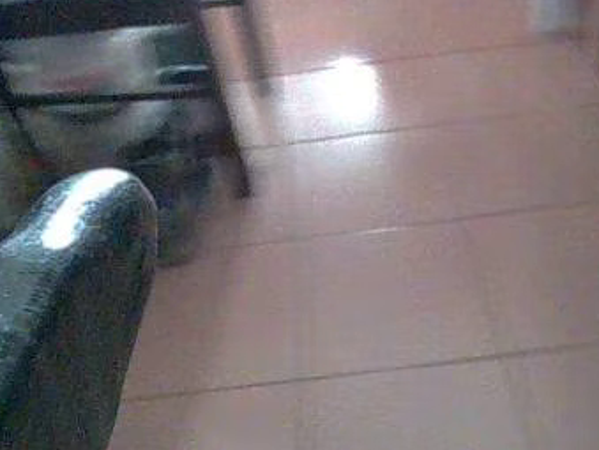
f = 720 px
How far into the scene is pixel (474, 417), counting from the camera? No need to be exact. Write numbers in words. Answer: Ninety centimetres.
How far into the scene is pixel (265, 413), counting from the camera? No need to be exact. Write numbers in words. Answer: Ninety-six centimetres.
How far into the scene is pixel (485, 360), counting from the camera? No need to be exact. Write numbers in words. Answer: Ninety-five centimetres.
How far into the scene is pixel (121, 23), counting from the camera? No need to be exact. Write numbers in words. Answer: One hundred five centimetres.
How far into the scene is pixel (522, 429), counting from the camera? No need to be exact. Write numbers in words. Answer: Eighty-eight centimetres.
How far into the scene is pixel (80, 189), counting from the camera? No need to be exact. Write numbers in words. Answer: Nine centimetres.
What distance is there between pixel (126, 226) and pixel (485, 360)? No need to be exact. Write numbers in words. Answer: Ninety-two centimetres.
the depth at pixel (126, 226)? No need to be exact. Write numbers in words. Answer: Nine centimetres.
